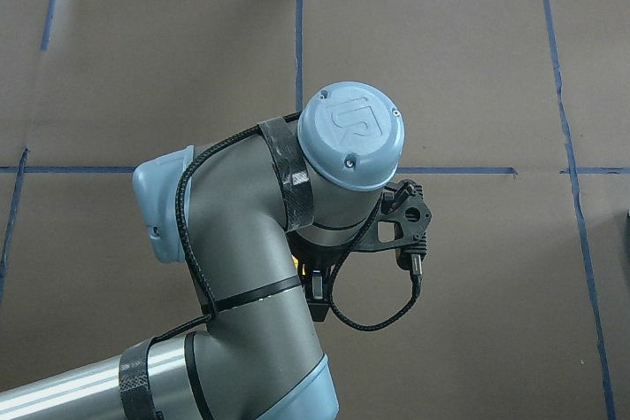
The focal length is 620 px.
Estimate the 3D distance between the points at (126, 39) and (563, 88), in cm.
68.5
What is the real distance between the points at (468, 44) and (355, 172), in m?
0.650
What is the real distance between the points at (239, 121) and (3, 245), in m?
0.374
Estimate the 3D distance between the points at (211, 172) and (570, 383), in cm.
58.9
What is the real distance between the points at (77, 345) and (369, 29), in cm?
64.3
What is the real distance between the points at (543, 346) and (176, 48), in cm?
70.1
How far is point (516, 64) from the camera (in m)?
0.973
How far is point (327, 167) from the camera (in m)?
0.427
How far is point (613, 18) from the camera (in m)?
0.995
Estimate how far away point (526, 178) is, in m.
0.898
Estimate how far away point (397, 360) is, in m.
0.800
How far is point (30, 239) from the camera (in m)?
0.856
